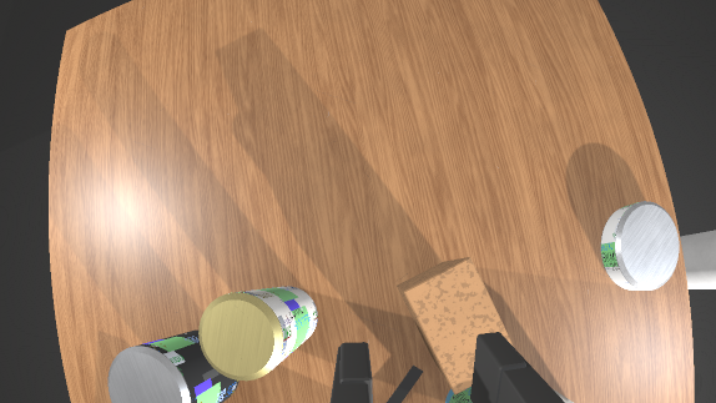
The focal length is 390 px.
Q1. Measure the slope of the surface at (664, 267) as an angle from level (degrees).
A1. 1

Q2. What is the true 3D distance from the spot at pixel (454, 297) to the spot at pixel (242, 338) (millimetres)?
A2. 127

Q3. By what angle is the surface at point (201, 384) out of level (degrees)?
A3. 90

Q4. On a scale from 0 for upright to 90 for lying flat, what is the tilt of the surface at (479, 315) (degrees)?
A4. 90

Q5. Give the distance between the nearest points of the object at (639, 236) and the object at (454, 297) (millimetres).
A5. 141

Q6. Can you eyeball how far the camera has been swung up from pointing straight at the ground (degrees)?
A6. 11

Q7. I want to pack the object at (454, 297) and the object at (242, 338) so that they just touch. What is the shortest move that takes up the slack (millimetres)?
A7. 72

